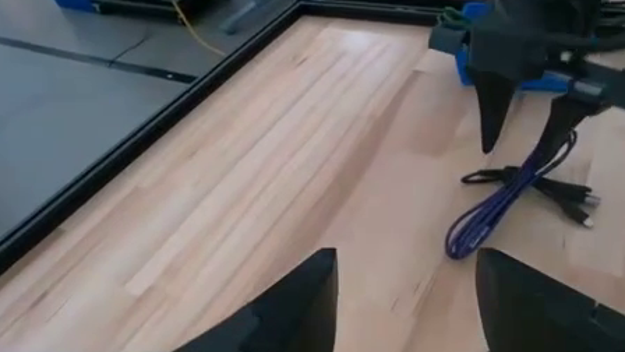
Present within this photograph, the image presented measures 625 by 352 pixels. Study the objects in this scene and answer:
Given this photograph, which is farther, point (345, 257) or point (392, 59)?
point (392, 59)

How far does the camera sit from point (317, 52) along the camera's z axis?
665 millimetres

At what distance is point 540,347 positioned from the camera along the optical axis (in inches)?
2.76

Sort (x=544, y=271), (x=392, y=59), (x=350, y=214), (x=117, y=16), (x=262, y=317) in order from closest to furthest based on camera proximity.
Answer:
(x=262, y=317) < (x=544, y=271) < (x=350, y=214) < (x=392, y=59) < (x=117, y=16)

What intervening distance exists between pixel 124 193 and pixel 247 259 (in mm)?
187

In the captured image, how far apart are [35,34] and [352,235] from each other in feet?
11.882

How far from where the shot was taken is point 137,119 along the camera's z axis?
2.289m

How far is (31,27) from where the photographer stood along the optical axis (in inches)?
135.56

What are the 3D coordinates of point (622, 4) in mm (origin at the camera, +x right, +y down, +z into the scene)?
(419, -233, 568)

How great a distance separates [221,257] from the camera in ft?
1.372

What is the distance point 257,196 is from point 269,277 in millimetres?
103

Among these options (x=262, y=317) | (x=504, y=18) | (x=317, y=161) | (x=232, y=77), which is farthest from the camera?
(x=232, y=77)

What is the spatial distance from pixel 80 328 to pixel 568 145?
470 mm

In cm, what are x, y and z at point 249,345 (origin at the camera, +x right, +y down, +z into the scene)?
(-0.9, 2.3, 6.2)

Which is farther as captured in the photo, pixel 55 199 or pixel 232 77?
pixel 232 77

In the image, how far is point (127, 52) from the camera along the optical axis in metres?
2.867

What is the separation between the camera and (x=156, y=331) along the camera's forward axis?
376 millimetres

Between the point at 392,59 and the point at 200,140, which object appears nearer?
the point at 200,140

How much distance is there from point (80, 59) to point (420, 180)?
2961 millimetres

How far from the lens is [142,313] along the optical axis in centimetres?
39.3

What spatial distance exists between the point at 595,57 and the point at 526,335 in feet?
1.868

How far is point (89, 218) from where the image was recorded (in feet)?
1.630

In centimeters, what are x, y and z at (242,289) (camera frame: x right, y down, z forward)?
(-5.8, 9.6, 38.8)
